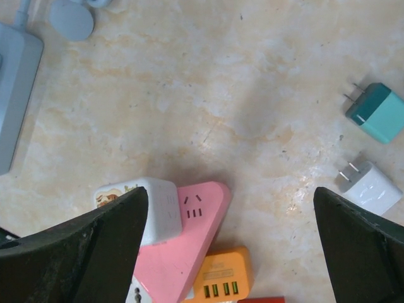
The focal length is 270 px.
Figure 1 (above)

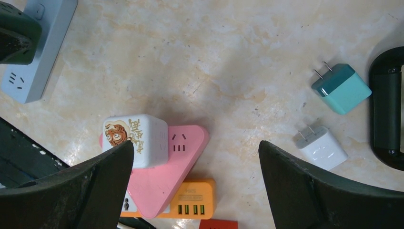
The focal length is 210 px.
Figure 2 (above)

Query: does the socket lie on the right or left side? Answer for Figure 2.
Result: left
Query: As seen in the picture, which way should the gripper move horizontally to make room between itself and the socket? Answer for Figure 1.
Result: right
